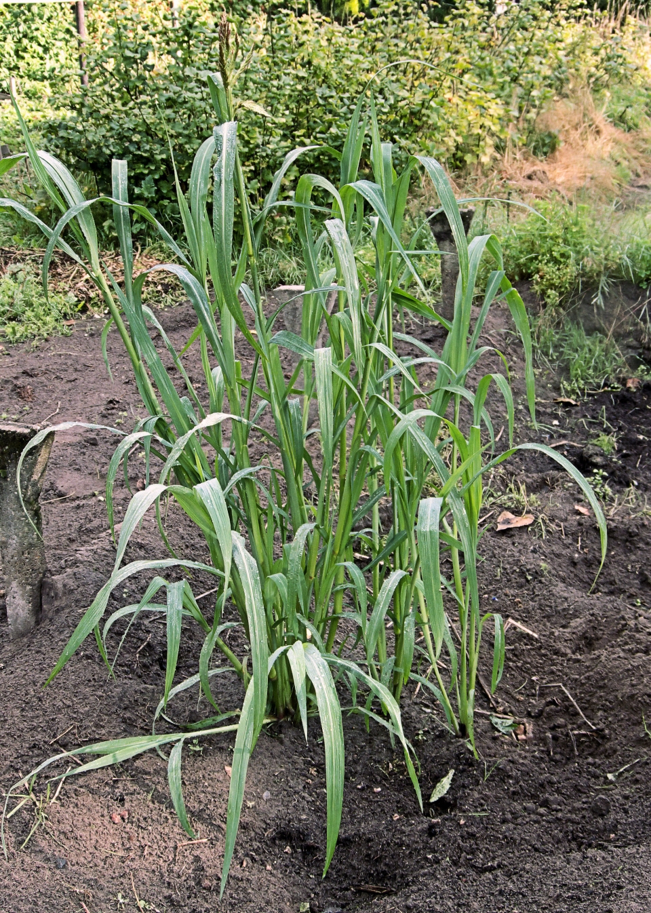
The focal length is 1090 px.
- the green grass blade at <329, 742> grasp width: 0.03 m
- the green grass blade at <329, 742> depth (from camera): 1.72 m
